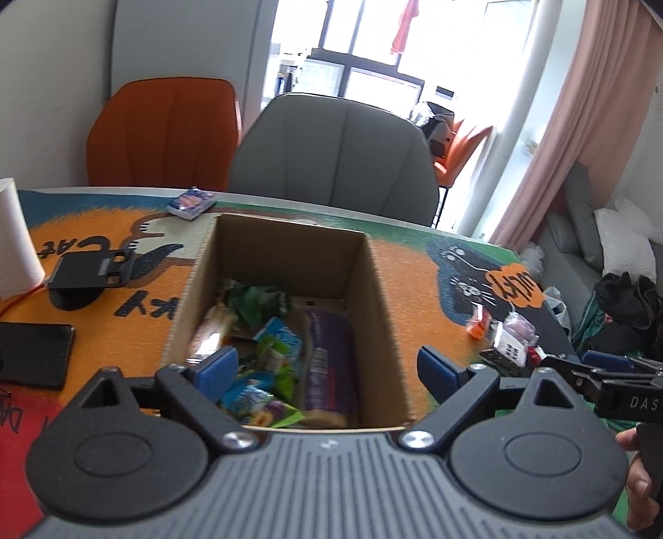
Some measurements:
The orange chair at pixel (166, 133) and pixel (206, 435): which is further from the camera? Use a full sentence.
Between the orange chair at pixel (166, 133) and pixel (206, 435), the more distant from the lens is the orange chair at pixel (166, 133).
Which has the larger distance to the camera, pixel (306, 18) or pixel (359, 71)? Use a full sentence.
Of pixel (306, 18) and pixel (359, 71), the one sitting further away is pixel (359, 71).
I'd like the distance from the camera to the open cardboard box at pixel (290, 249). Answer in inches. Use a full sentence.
The open cardboard box at pixel (290, 249) has a depth from the camera of 12.6 inches.
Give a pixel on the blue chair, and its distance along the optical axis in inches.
I don't see a blue chair.
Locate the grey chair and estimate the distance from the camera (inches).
(336, 154), 26.9 inches
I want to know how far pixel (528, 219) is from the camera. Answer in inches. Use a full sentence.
In camera coordinates, pixel (528, 219) has a depth of 67.6 inches.
